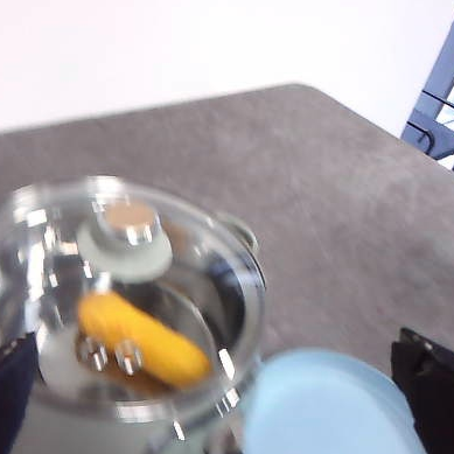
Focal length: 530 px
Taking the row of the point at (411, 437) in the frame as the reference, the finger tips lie above it.
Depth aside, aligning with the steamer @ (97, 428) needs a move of 3 inches to the left and 6 inches down.
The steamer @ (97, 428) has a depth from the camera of 13 inches.
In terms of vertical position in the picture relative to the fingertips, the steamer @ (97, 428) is further down.
